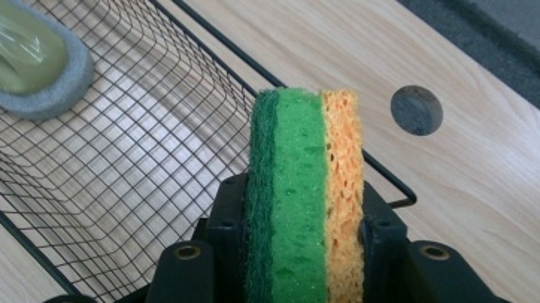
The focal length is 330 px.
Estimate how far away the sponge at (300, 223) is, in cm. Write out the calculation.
Physical size: about 2.6 cm
Opposite edges: (248, 223), (358, 223)
Size in the image = 358 - 248 = 110 px
Distance from the camera = focal length * physical size / size in the image = 330 * 2.6 / 110 = 7.8 cm
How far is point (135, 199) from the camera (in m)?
0.247
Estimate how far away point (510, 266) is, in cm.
26.4
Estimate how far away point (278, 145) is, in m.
0.076
